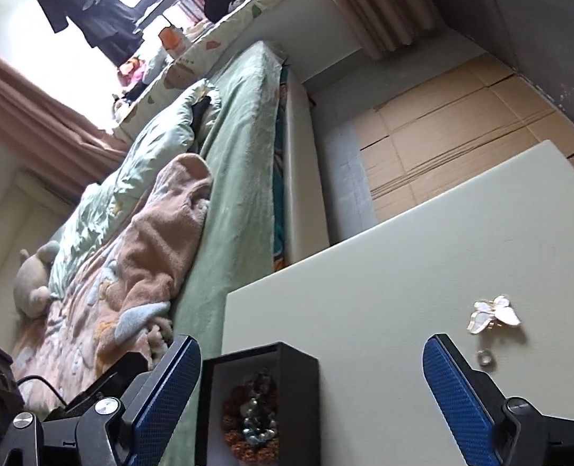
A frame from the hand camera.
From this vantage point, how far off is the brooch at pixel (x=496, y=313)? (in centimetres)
20.1 cm
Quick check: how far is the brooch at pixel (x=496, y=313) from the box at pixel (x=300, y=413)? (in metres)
0.174 m
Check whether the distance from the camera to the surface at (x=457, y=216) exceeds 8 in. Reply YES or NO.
YES
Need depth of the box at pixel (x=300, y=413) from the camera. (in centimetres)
23.7 cm
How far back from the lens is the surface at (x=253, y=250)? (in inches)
21.7 in
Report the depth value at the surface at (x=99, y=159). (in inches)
71.1 in
